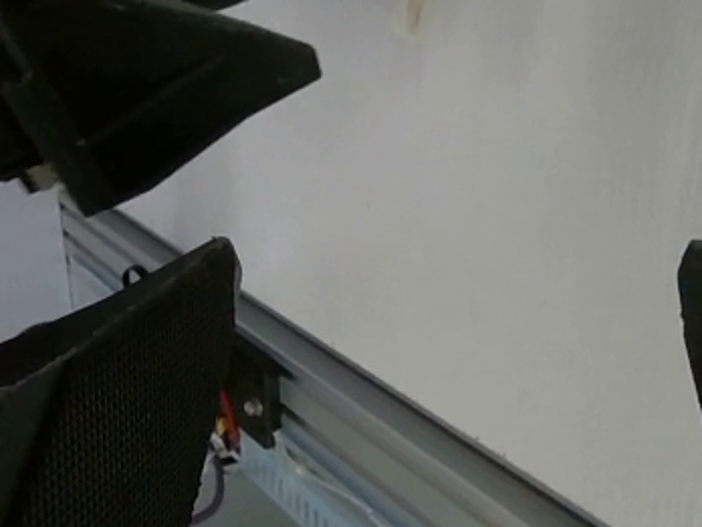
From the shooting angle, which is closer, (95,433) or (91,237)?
(95,433)

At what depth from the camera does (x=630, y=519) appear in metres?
0.35

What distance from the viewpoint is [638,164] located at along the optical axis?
29.5 cm

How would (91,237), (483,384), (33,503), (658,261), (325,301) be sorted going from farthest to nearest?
1. (91,237)
2. (325,301)
3. (483,384)
4. (658,261)
5. (33,503)

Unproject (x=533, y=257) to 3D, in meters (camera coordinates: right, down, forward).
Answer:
(0.082, -0.005, 0.352)

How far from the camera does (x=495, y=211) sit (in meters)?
0.36

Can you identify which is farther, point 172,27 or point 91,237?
point 91,237

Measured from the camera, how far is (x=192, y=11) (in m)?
0.23

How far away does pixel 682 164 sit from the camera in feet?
0.92

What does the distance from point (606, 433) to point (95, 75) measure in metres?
0.25

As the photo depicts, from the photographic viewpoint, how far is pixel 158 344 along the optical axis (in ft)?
0.38

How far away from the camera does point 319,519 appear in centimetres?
57.6

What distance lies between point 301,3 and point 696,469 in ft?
1.04

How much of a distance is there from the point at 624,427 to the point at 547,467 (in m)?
0.06

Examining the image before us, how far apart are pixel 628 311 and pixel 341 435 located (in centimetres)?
25.7

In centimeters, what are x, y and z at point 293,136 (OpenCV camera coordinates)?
(-3.6, -8.2, 48.2)

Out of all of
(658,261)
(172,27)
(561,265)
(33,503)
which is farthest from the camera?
(561,265)

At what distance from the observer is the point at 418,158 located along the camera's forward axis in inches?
15.62

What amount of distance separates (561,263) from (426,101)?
107 mm

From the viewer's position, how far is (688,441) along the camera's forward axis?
1.019ft

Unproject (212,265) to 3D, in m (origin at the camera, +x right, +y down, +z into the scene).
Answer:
(-0.023, -0.001, 0.137)

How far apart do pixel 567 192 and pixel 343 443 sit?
26.5 cm

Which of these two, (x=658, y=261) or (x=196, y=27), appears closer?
(x=196, y=27)
